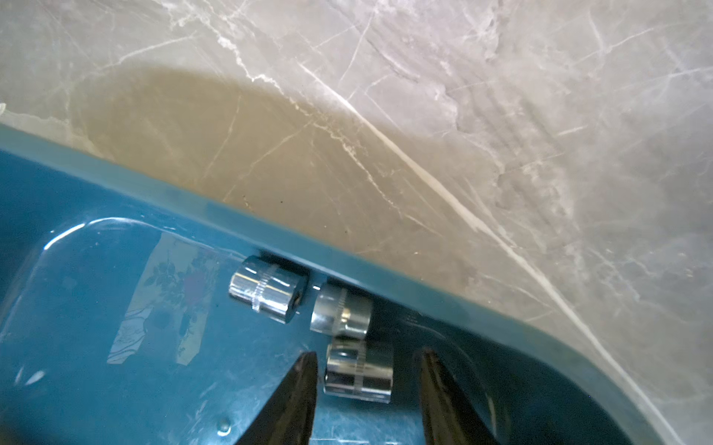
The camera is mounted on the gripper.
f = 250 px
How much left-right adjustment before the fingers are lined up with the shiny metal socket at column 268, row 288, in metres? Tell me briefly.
0.037 meters left, more or less.

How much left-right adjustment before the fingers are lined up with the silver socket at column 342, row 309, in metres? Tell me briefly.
0.008 meters left, more or less.

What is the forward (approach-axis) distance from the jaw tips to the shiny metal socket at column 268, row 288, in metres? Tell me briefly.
Approx. 0.015 meters.

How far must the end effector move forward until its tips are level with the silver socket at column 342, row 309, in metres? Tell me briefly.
Approximately 0.011 meters.

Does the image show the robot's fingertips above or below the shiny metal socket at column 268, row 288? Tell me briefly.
In the image, the robot's fingertips are below the shiny metal socket at column 268, row 288.

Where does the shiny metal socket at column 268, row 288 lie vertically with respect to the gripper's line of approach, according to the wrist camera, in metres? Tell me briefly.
Target offset 0.022 meters up.

